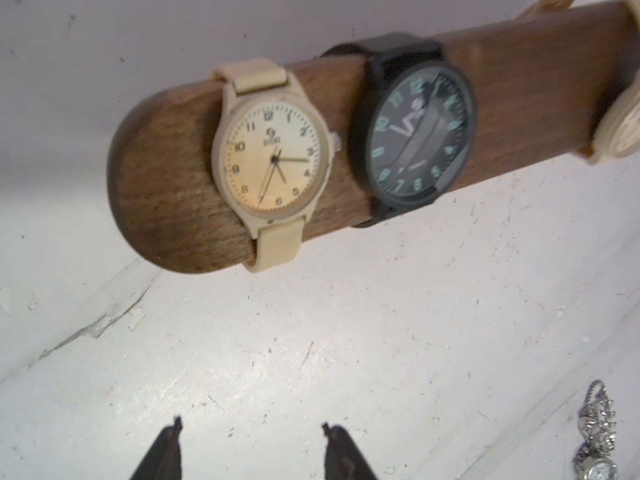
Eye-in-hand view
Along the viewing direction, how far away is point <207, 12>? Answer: 168mm
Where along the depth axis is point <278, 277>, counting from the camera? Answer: 203mm
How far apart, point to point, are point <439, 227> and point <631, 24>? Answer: 117mm
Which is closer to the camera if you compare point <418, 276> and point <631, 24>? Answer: point <631, 24>
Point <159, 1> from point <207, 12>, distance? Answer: 21mm
